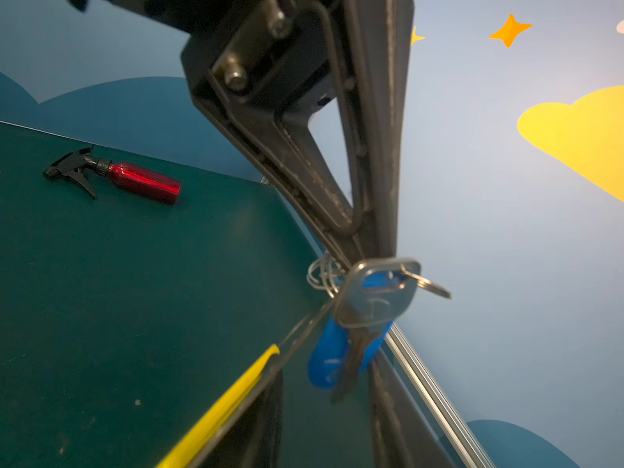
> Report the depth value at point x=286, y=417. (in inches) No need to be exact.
16 in
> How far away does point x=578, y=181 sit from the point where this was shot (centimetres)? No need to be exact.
39 cm
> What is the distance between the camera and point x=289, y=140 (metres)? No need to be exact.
0.09 m
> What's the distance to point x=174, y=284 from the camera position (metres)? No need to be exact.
0.44 m
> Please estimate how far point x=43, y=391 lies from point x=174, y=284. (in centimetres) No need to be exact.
18 cm
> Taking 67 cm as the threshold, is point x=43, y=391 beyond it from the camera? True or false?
false
